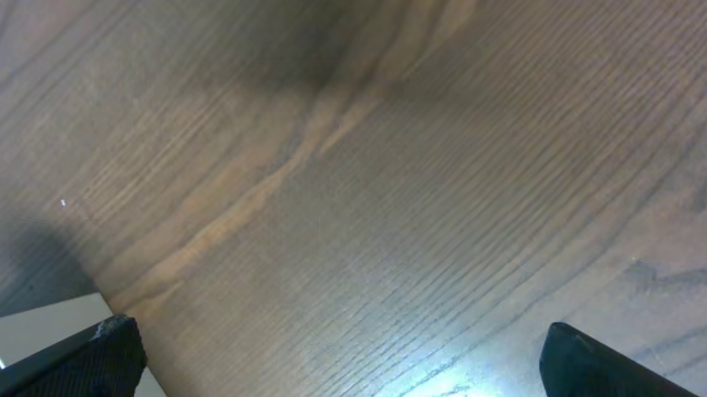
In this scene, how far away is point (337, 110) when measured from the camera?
293 millimetres

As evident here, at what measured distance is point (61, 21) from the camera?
0.334 metres

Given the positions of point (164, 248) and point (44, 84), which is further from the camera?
point (44, 84)

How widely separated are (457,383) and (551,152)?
160 millimetres

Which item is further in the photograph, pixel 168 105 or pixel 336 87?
pixel 168 105

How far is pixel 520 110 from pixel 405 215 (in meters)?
0.100

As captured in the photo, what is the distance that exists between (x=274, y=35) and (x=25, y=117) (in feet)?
0.742

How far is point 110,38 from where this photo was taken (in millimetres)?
326

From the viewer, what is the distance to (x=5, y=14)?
34.4 centimetres

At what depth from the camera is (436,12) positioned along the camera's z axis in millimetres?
283

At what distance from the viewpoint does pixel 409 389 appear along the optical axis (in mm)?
278

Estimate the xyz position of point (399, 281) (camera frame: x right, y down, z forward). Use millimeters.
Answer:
(30, 56, 282)

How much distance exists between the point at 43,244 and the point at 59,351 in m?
0.323

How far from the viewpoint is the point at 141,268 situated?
1.030 feet

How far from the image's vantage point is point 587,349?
0.079 metres

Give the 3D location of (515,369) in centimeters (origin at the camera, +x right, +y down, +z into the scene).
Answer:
(10.3, 10.9, 26.8)

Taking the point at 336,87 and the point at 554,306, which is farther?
the point at 336,87
